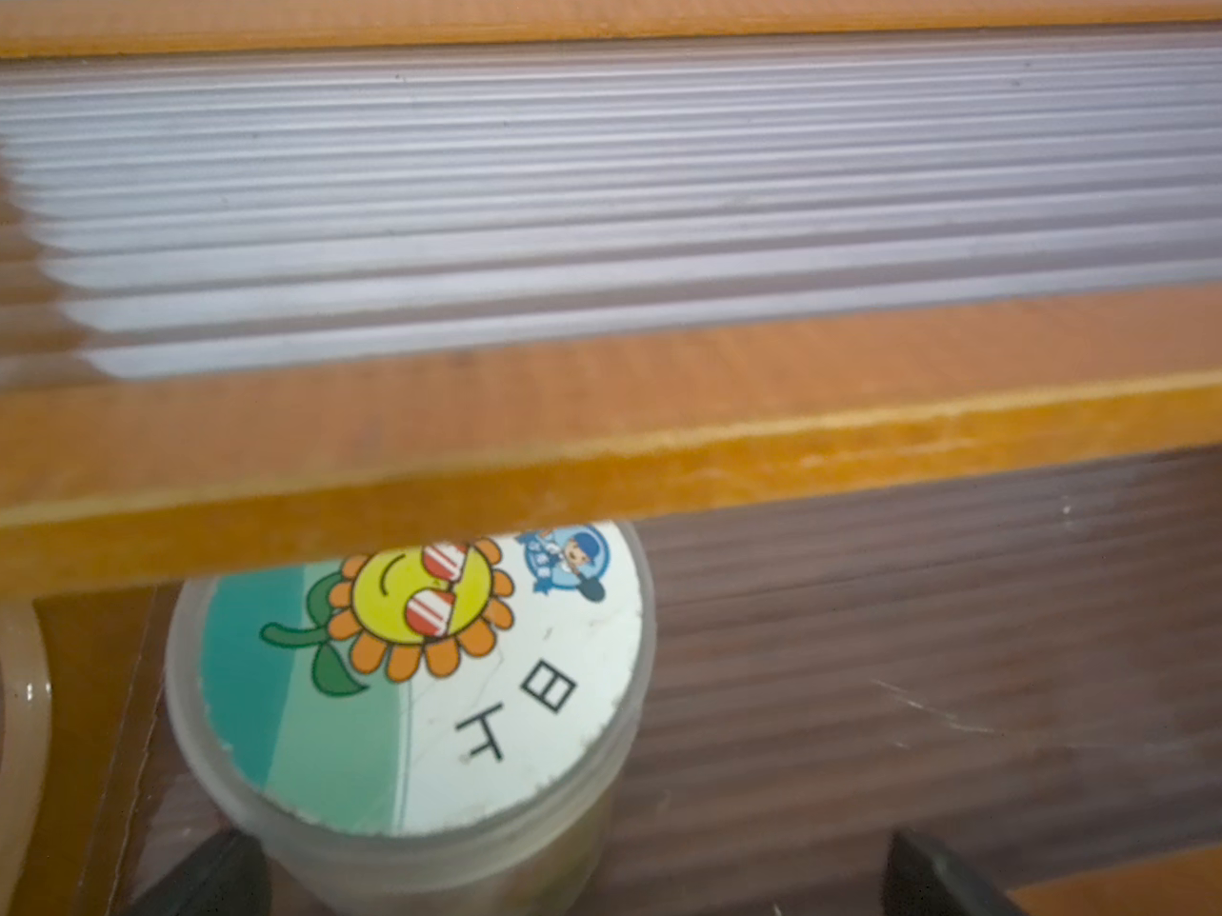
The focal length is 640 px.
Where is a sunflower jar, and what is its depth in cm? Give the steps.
Position in the image: (403, 699)
Edge pixels: (205, 784), (635, 729)
Size in the image = sqrt((635 - 205)^2 + (784 - 729)^2) = 434 px
Physical size: about 6.7 cm
Depth = focal length * physical size / size in the image = 640 * 6.7 / 434 = 9.9 cm
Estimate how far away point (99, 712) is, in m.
0.168
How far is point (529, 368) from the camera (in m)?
0.066
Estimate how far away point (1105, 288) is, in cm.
8.7
